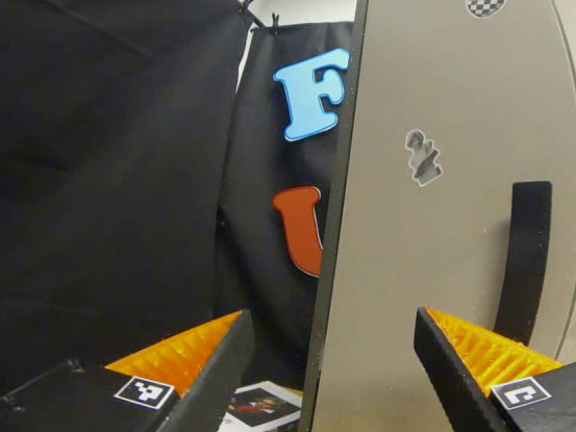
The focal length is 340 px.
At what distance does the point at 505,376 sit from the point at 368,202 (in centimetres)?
25.7

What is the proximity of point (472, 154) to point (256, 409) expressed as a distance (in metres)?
0.629

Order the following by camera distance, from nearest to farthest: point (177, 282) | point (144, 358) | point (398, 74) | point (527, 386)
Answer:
point (527, 386)
point (144, 358)
point (398, 74)
point (177, 282)

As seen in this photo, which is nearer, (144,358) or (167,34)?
(144,358)

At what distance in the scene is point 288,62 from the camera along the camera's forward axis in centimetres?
105.9

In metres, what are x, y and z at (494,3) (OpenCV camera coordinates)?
(0.220, -0.258, 0.239)

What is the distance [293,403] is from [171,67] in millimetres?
968

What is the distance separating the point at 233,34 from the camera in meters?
0.987

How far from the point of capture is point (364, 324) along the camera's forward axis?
1.024 feet

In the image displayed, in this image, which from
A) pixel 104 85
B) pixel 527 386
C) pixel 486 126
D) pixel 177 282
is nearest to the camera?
pixel 527 386

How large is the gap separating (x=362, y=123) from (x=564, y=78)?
0.219 m

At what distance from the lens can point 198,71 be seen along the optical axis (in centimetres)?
87.7

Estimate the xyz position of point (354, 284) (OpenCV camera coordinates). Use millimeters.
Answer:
(64, 79, 322)

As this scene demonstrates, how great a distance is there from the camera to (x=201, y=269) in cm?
99.3

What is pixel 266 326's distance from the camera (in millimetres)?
1005

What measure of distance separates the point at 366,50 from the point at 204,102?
70.1 cm

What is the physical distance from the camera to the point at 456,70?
271 millimetres

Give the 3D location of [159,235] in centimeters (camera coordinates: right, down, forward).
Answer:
(-34.1, 6.9, 84.3)

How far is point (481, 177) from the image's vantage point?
0.835 feet

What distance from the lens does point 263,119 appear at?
105.6 centimetres

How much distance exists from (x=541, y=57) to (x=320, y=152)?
31.13 inches

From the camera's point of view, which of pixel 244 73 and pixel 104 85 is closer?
pixel 104 85
